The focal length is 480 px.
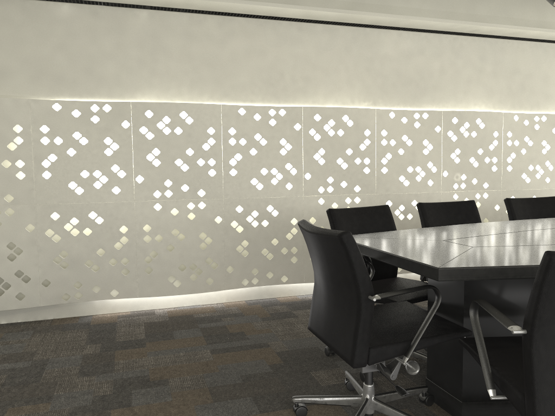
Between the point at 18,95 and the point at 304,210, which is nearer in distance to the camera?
the point at 18,95

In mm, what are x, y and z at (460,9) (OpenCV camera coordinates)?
(1487, -1610, 3895)

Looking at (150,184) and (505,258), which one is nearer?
(505,258)

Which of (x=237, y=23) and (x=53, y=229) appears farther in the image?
(x=237, y=23)

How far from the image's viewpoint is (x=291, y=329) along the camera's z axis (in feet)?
9.42

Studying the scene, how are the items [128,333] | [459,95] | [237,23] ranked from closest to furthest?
[128,333], [237,23], [459,95]

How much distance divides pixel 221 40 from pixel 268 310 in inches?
74.4

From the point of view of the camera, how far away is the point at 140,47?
10.5 feet

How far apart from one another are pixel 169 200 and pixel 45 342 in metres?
1.14

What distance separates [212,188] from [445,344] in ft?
6.42

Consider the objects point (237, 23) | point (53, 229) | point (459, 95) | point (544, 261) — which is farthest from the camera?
point (459, 95)

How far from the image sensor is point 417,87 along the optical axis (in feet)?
12.6

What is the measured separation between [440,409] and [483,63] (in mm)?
3092

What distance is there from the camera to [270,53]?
3453 mm

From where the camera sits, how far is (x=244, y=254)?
350cm

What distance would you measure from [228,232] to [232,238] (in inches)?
1.8

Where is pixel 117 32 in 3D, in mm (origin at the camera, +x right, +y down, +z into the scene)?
(-1046, -1145, 3138)

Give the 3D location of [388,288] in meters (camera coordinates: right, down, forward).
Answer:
(0.52, 0.38, 2.25)

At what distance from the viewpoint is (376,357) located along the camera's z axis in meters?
1.56

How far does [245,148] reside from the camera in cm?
338

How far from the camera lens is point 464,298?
176 cm

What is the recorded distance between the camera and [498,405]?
179 cm

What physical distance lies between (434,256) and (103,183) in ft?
7.40
